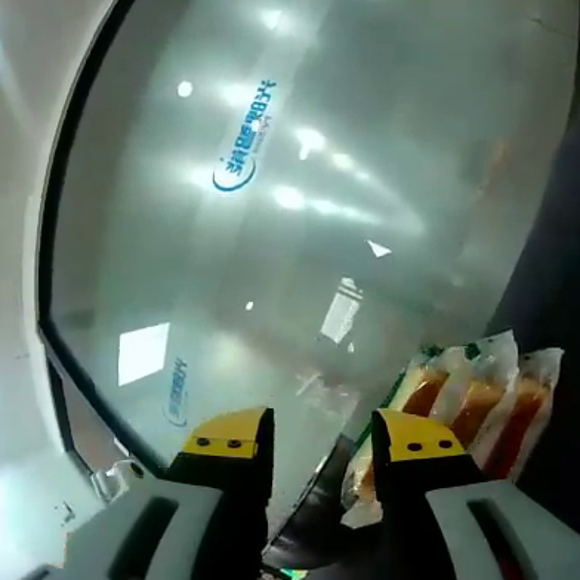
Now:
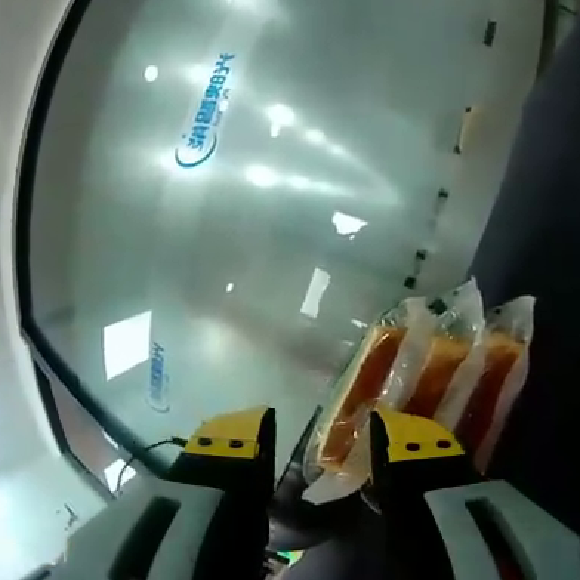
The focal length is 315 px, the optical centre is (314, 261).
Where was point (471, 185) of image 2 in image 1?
[494, 219]
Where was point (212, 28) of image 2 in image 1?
[253, 53]
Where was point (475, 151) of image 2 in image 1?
[499, 186]
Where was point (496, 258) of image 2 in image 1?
[515, 291]
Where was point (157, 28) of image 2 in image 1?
[194, 47]
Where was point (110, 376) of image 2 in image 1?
[122, 382]
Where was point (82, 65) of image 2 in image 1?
[117, 76]
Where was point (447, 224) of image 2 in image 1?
[470, 255]
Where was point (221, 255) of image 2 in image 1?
[248, 274]
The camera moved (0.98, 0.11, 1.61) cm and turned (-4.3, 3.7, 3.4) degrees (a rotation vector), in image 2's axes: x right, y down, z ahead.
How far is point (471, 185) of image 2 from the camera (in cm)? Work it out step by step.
In image 1: (494, 219)
Lens distortion: too large to triangulate
Estimated depth ≈ 42.2 cm
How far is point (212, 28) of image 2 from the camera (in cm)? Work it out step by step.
In image 1: (253, 53)
Lens distortion: too large to triangulate
Estimated depth ≈ 50.1 cm
